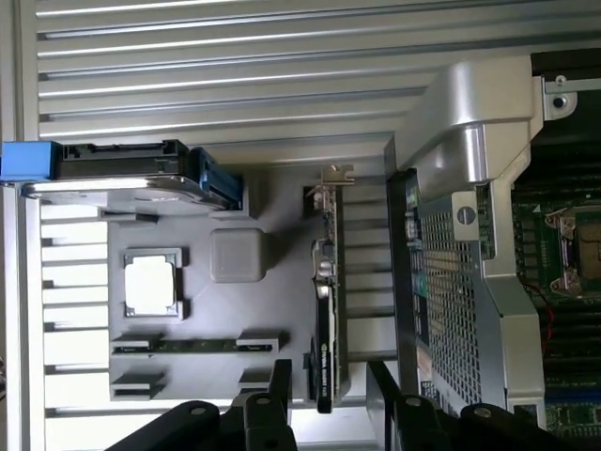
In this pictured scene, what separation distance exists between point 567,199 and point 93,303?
43.5 centimetres

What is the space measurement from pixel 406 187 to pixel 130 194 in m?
0.216

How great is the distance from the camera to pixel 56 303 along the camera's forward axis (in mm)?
352

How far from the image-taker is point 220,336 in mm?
333

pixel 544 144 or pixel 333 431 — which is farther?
pixel 333 431

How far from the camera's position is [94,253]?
350 millimetres

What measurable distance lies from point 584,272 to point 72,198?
0.389 m

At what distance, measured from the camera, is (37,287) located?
352mm

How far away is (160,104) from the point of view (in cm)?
35.2

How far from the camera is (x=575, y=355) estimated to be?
0.993ft

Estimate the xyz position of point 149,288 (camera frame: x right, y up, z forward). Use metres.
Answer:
(-0.132, -0.052, 0.324)

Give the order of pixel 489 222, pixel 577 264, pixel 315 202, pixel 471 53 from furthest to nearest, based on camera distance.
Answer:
pixel 471 53 → pixel 577 264 → pixel 315 202 → pixel 489 222

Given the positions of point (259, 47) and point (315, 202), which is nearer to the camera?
point (315, 202)

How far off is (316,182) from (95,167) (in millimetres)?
176

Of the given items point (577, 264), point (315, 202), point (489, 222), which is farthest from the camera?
point (577, 264)

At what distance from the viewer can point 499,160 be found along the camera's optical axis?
0.170m

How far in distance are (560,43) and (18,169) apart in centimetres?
43.3

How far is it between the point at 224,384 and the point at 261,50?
1.020 feet

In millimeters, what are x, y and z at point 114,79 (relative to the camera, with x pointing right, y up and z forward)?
(-180, 146, 356)

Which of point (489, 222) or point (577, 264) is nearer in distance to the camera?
point (489, 222)

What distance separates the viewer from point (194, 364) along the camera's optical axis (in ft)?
1.087

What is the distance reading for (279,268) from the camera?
1.099 feet

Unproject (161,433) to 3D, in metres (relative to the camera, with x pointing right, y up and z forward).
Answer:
(-0.031, -0.045, 0.081)
